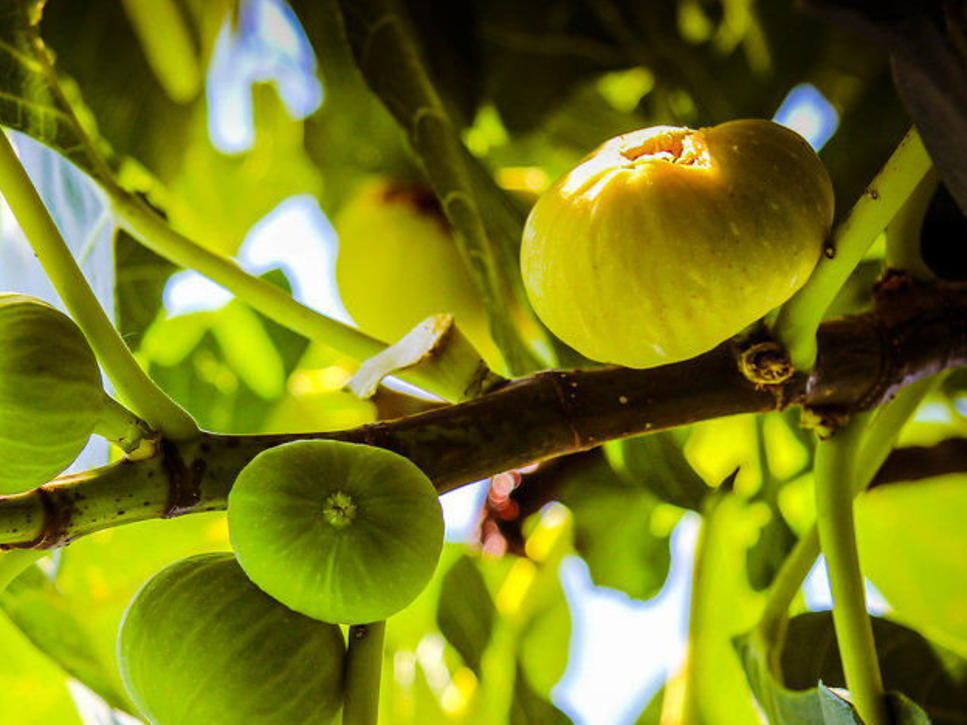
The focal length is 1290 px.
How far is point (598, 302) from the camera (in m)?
0.20
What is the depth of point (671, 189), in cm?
18.7
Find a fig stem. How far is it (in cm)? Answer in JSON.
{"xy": [856, 621], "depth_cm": 22.5}
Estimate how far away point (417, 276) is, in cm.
29.2
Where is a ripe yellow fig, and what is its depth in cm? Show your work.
Position in the image: (676, 239)
Opposite edges: (530, 299), (825, 175)
Size in pixels = sqrt((825 - 530)^2 + (299 - 175)^2) = 320 px
Real size ≈ 4.7 cm
Distance from the camera = focal length * real size / size in pixels = 1290 * 4.7 / 320 = 18.9 cm
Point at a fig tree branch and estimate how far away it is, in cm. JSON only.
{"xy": [529, 415], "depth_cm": 21.9}
